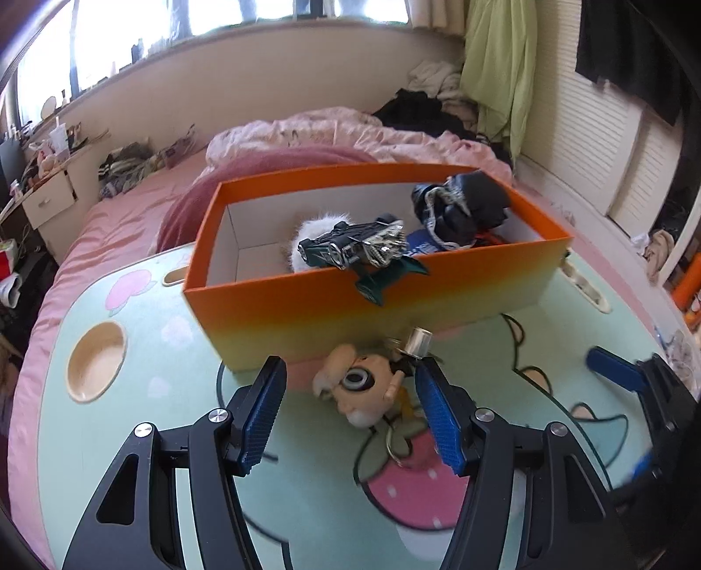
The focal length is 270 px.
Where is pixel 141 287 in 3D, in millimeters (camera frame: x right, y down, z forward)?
(-189, -12, 205)

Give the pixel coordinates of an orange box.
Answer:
(350, 307)

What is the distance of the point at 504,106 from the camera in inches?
27.72

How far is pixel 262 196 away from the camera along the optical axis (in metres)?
0.203

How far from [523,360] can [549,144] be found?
1.040 m

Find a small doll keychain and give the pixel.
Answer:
[363,387]

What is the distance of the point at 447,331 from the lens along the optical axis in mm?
165

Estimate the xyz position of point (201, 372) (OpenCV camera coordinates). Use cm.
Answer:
(-8.9, 4.6, 15.2)

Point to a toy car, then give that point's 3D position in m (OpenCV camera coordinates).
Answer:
(355,247), at (0.005, -0.021, 0.106)

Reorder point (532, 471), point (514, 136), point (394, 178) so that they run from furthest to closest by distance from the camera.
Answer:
1. point (514, 136)
2. point (394, 178)
3. point (532, 471)

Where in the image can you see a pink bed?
(131,210)

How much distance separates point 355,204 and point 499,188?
4.96 inches

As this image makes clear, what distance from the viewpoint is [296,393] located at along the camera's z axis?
0.462ft

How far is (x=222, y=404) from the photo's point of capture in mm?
138

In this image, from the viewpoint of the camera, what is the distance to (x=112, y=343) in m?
0.164

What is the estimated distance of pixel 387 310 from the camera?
0.139 metres

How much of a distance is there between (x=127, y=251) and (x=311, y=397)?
2.206ft

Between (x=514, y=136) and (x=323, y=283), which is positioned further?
(x=514, y=136)

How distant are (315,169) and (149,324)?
18.2cm

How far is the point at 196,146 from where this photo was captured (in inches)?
36.03

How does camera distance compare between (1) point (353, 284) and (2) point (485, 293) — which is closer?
(1) point (353, 284)
